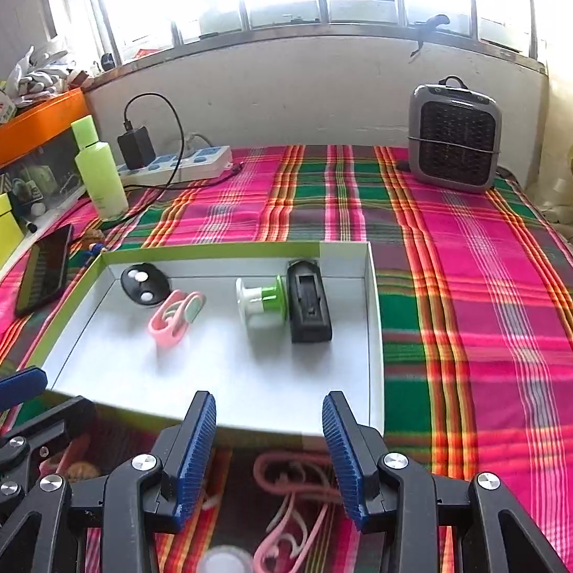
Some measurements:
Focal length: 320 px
After a quarter turn to the left, which edge would the pink clip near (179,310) be closer to, the top or bottom? Answer: bottom
Viewing this image upside down (turned, not mirrored), which side of the pink clip is the grey heater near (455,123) on, right or left? Answer: left
To slide the grey heater toward the centre of the photo, which side of it should you push on, left or right? Answer: right
